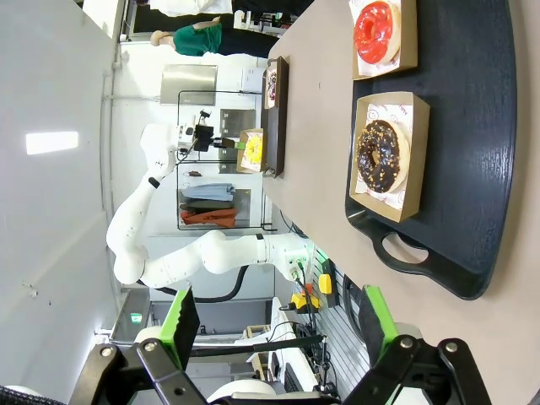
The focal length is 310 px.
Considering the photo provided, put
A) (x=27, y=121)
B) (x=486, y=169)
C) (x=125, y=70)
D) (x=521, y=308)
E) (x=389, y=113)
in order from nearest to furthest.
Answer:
1. (x=521, y=308)
2. (x=486, y=169)
3. (x=389, y=113)
4. (x=27, y=121)
5. (x=125, y=70)

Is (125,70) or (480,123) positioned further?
(125,70)

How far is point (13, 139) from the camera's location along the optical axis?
1816 mm

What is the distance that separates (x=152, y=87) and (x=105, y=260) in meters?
2.75

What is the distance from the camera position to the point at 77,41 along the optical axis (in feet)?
8.97

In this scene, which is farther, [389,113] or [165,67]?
[165,67]

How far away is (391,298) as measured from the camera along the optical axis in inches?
15.52

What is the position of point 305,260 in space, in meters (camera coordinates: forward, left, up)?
(1.107, -0.126, -0.186)

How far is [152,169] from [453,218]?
2.982ft

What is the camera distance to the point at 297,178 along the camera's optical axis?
817mm

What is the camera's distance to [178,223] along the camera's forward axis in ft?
15.38

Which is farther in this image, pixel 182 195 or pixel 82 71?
pixel 182 195

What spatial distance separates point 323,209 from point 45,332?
2877 mm

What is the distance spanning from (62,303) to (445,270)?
11.237 feet

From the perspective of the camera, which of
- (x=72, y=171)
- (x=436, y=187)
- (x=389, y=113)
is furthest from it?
(x=72, y=171)

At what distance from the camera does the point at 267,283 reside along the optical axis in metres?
4.75

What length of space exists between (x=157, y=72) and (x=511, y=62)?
5.03 m

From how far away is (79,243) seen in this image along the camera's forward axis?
319.0 centimetres

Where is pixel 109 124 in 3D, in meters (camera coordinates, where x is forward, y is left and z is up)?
(4.143, 2.480, 1.308)

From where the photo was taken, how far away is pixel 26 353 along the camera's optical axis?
1.74m

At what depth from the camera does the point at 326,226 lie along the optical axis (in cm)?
62.6

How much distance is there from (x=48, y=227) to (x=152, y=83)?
2884 millimetres

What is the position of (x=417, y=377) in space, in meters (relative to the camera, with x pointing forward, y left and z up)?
(0.083, -0.049, -0.056)
